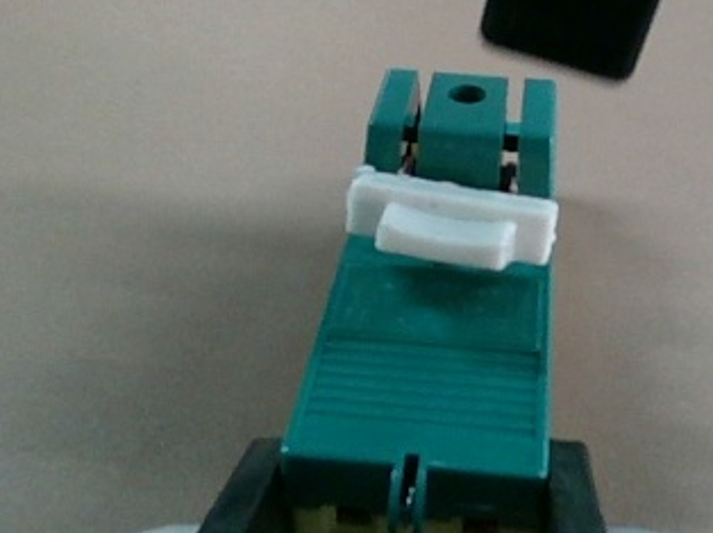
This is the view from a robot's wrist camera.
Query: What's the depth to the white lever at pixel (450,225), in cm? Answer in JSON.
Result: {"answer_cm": 15.5}
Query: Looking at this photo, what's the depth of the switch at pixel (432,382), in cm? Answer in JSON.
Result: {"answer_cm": 15.4}
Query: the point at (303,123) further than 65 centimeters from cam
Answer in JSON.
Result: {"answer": false}
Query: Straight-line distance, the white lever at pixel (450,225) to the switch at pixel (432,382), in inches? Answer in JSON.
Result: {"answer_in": 1.1}
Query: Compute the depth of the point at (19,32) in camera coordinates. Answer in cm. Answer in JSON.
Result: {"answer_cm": 33.1}
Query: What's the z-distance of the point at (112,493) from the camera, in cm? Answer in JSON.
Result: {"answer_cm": 17.7}
